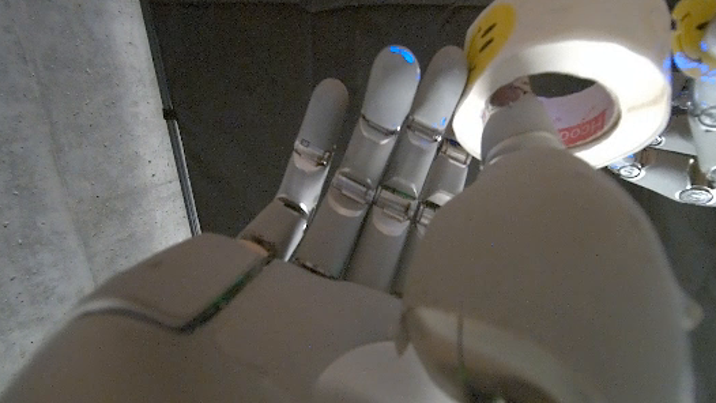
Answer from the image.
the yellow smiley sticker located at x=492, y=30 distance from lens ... 0.100 meters.
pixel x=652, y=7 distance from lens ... 0.082 meters.
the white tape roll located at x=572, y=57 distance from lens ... 0.084 meters.
